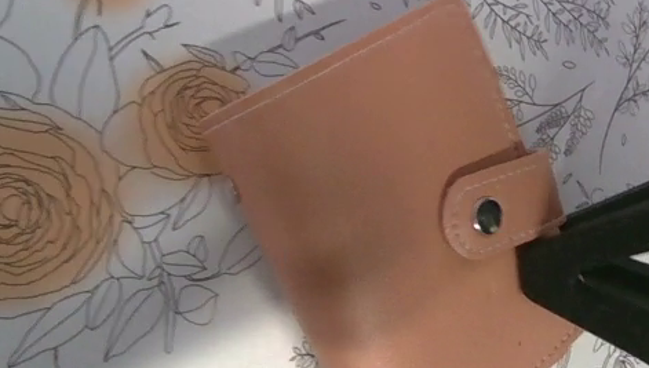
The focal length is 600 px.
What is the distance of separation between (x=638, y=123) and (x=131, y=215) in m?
0.165

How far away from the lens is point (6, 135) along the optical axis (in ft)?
0.407

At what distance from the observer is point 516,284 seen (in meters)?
0.158

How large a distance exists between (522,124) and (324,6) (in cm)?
7.0

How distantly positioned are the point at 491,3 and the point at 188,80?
0.301ft

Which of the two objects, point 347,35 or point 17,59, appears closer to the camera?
point 17,59

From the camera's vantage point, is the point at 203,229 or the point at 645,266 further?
the point at 645,266

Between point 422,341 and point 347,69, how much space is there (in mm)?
67

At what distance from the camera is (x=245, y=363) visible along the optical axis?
0.140 meters

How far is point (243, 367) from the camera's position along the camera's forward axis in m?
0.140

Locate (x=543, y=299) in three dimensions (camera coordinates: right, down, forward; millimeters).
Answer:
(59, 31, 154)

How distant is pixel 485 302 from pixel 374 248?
0.038 m

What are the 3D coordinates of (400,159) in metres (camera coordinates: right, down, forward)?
(0.018, -0.006, 0.139)

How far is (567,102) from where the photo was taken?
0.601ft

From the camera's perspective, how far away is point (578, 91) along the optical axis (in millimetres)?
186

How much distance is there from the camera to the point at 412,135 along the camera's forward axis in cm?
14.0

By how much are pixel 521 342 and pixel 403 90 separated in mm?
77

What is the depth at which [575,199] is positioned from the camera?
18.3 centimetres

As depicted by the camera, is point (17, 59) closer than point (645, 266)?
Yes

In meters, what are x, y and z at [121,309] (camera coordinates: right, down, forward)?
(-0.042, 0.027, 0.131)

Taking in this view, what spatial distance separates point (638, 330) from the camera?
13.5 centimetres
